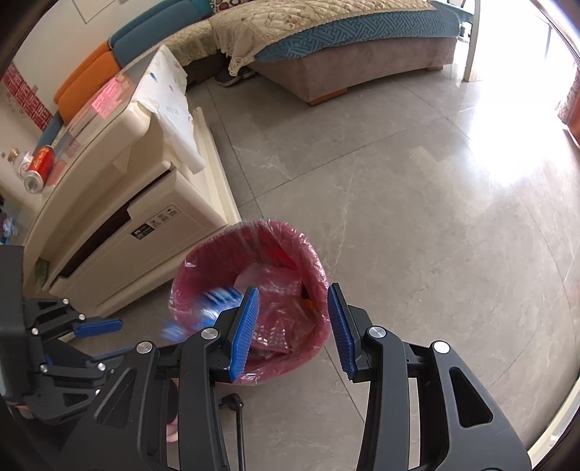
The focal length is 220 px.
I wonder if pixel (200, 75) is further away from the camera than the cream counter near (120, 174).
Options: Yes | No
Yes
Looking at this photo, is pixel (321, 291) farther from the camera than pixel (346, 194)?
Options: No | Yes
No
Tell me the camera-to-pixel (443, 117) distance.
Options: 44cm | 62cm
62cm
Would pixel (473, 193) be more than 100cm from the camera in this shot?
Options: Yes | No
No
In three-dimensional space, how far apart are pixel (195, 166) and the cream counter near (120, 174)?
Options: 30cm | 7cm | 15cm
15cm
